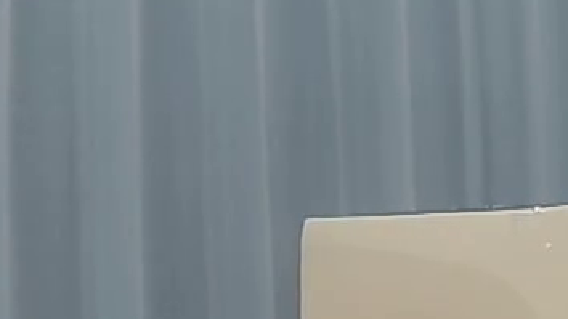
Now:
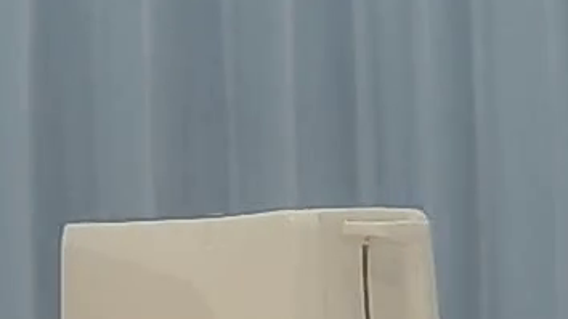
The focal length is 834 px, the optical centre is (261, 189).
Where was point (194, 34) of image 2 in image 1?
[306, 32]
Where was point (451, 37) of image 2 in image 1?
[559, 37]
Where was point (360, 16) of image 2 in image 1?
[470, 15]
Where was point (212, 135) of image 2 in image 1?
[325, 133]
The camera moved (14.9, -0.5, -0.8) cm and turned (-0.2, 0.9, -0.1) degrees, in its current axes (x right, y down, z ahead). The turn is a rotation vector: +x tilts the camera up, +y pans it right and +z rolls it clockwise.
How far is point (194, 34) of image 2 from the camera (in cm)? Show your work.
Same point in image 1: (306, 32)
Lens distortion: small
Without the rotation = (306, 32) rotated by (0.2, -0.9, 0.1) degrees = (293, 29)
Shift in x = 293 - 194 = 99 px
Pixels from centre = 293 - 261 = 32 px
Depth = (focal length × move right - pixels from centre × move ahead) / shift = (834 × 14.9 - 32 × (-0.8)) / 99 = (12426.6 - (-25.6)) / 99 = 12452.2 / 99 = 125.8 cm
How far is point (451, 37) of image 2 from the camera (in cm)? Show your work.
Same point in image 1: (559, 37)
Lens distortion: too large to triangulate
Estimated depth ≈ 124.0 cm
